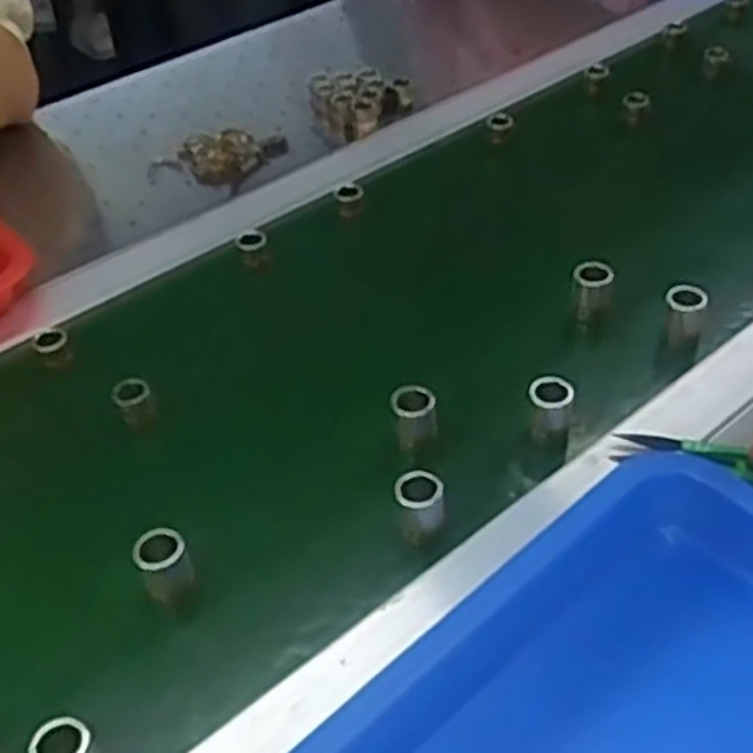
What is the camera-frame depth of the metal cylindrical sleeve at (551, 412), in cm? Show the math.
Opposite edges: (551, 375), (551, 441)
True size parallel to the image plane ≈ 3.5 cm
Apparent size = 441 - 375 = 66 px
Focal length ≈ 970 px
Depth = focal length · true size / apparent size = 970 · 3.5 / 66 = 51.4 cm
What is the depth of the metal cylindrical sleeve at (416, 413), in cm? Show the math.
Opposite edges: (410, 384), (410, 450)
True size parallel to the image plane ≈ 3.5 cm
Apparent size = 450 - 384 = 66 px
Depth = focal length · true size / apparent size = 970 · 3.5 / 66 = 51.4 cm
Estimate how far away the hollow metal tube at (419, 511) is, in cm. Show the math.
Opposite edges: (419, 469), (419, 543)
True size parallel to the image plane ≈ 3.6 cm
Apparent size = 543 - 469 = 74 px
Depth = focal length · true size / apparent size = 970 · 3.6 / 74 = 47.2 cm
